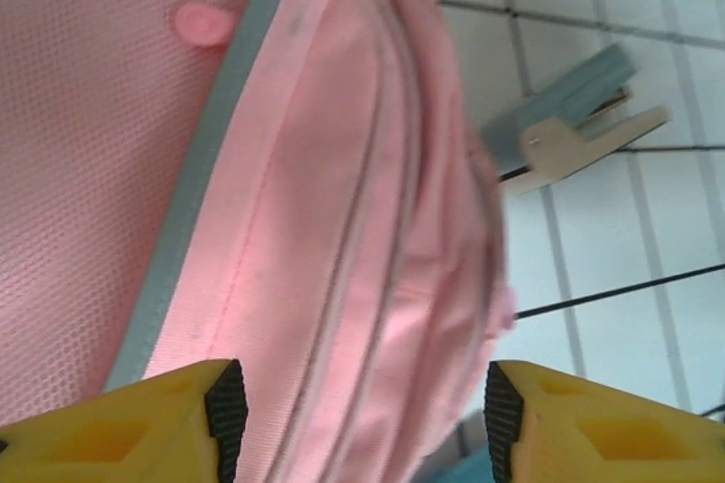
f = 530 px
After exchanging the two side halves of this picture, would the right half contain the grey-green reflective strip @ (173,242)?
(1) yes
(2) no
(1) yes

Would cropping away the right half of the photo leave the grey-green reflective strip @ (173,242) in it?
(1) no
(2) yes
(2) yes

